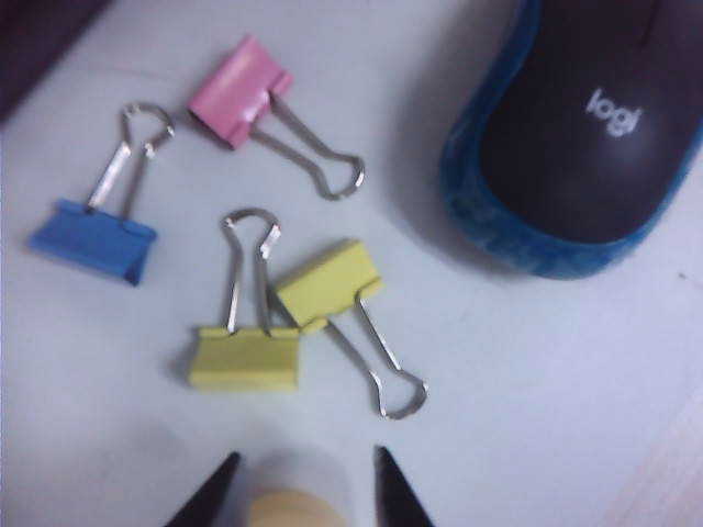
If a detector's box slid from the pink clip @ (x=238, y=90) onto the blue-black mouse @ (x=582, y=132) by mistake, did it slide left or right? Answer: Right.
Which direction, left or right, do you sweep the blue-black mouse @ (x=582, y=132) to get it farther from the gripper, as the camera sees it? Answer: Right.
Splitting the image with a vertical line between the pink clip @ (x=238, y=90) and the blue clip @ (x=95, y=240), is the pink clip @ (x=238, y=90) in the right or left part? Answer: Right.
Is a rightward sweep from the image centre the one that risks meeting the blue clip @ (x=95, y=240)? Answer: No.
